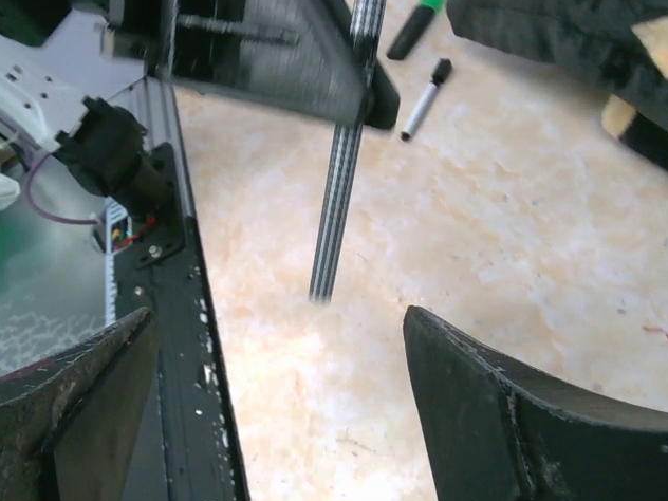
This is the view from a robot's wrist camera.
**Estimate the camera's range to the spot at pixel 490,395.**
90 mm

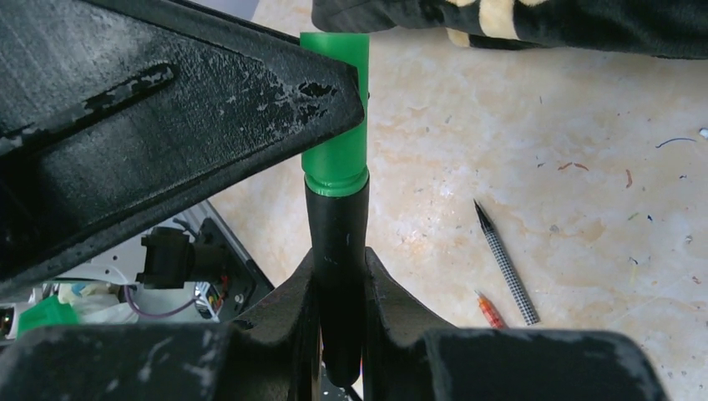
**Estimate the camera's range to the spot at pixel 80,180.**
71 mm

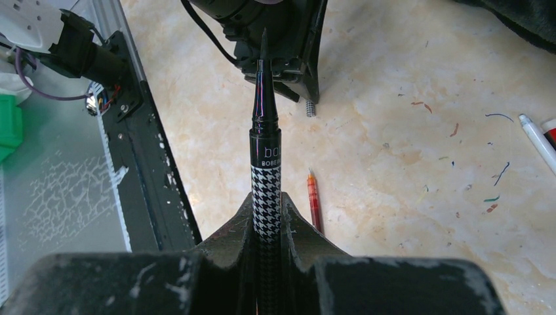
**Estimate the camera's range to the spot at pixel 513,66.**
266 mm

